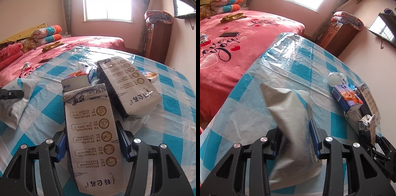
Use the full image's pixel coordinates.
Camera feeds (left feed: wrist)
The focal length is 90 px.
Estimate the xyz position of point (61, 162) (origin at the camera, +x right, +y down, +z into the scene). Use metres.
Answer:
(-0.049, 0.089, 0.097)

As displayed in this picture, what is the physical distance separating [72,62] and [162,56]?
1559 millimetres

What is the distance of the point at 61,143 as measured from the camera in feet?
0.25

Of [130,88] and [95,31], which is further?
[95,31]

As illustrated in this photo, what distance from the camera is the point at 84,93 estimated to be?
0.11m

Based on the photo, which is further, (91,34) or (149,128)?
(91,34)

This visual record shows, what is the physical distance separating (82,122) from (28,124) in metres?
0.12

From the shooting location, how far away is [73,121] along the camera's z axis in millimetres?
96

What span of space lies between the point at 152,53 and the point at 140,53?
41.00 inches

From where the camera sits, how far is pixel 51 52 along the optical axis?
833 millimetres

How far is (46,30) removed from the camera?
4.453 ft

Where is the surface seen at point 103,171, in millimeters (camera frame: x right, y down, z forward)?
(6, 71, 70)

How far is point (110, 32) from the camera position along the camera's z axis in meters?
2.14

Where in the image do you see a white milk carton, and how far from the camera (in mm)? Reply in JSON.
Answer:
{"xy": [94, 132], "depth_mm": 90}

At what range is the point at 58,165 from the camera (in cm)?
9.4

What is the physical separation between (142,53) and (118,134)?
2.63m

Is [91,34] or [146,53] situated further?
[91,34]

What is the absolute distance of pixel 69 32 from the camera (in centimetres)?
240.8
